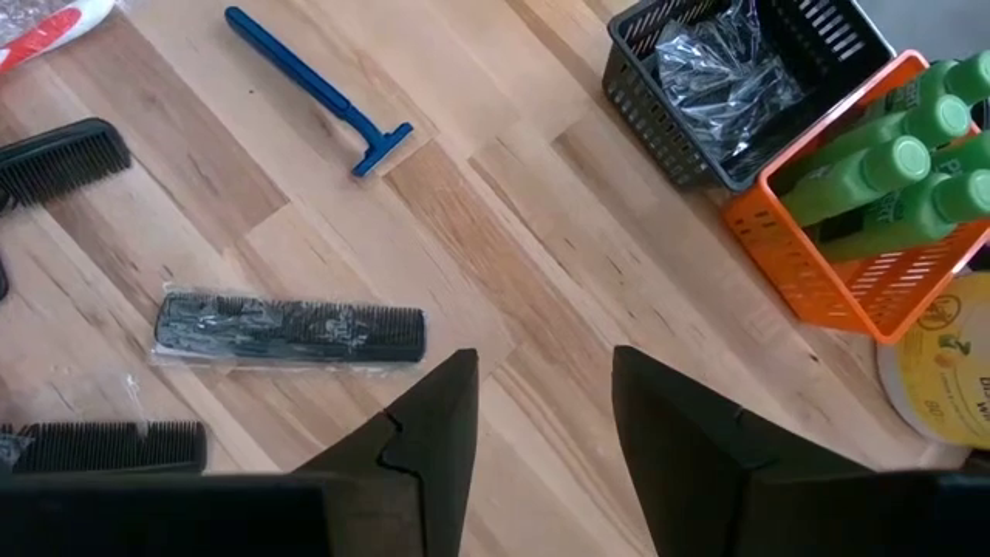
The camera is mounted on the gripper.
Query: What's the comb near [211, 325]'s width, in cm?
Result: About 2.8 cm.
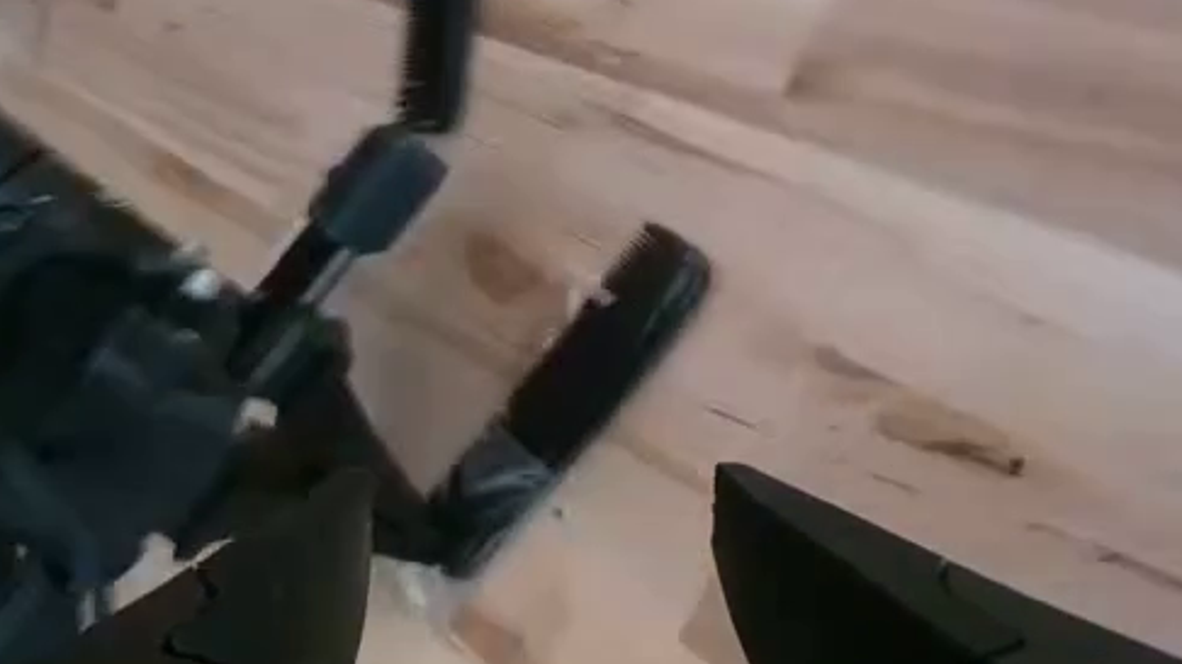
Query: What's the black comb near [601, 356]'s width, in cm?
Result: About 2.7 cm.
